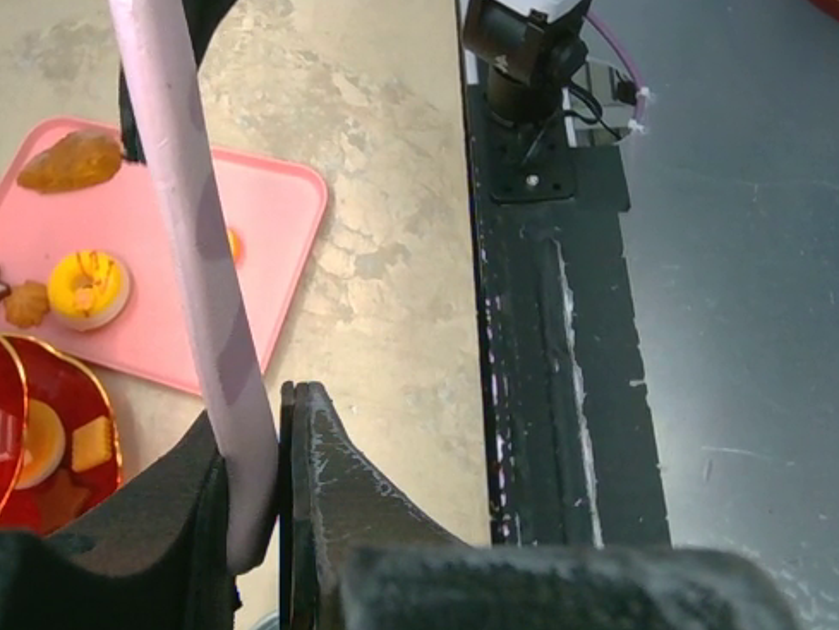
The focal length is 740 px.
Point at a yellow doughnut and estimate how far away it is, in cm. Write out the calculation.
Location: (86, 278)
Edges: (47, 290), (129, 290)
Span in pixels = 129 - 47 = 82 px
Actual span ≈ 6.9 cm
Distance from the camera = focal length × actual span / span in pixels = 740 × 6.9 / 82 = 62.3 cm
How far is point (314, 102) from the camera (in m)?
0.698
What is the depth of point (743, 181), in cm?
60.0
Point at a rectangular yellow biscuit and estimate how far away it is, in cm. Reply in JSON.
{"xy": [91, 442], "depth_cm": 55.3}
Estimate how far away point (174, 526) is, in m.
0.079
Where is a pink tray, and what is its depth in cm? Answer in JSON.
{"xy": [36, 227], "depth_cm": 67.1}
